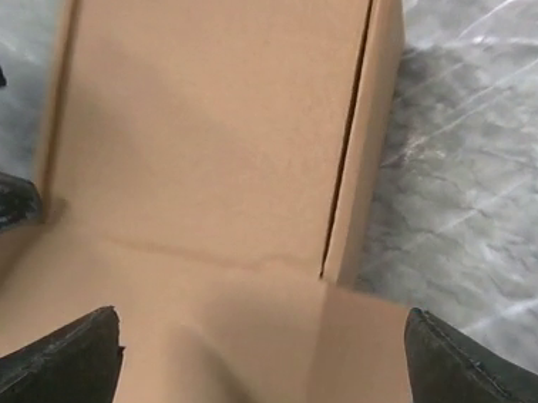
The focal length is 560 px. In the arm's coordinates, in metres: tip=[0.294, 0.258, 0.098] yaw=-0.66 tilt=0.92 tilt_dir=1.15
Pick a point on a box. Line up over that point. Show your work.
Box: pixel (215, 124)
Spot straight below the gripper: (284, 315)
Offset right in the image ≈ -0.023 m
Offset up in the image ≈ 0.059 m
Image right, in the arm's axes = (cos(yaw), sin(yaw)) = (cos(-0.66), sin(-0.66)) = (0.790, -0.613)
Image up, in the arm's axes = (-sin(yaw), cos(yaw)) = (0.613, 0.790)
Move = offset right × image right + offset up × image up = -0.023 × (0.790, -0.613) + 0.059 × (0.613, 0.790) = (0.018, 0.061) m
New position = tip + move = (0.294, 0.258) + (0.018, 0.061) = (0.312, 0.319) m
Length of the move = √(0.018² + 0.061²) = 0.064 m
Lined up before moving (within 0.02 m)? 0.064 ≥ 0.02, so no
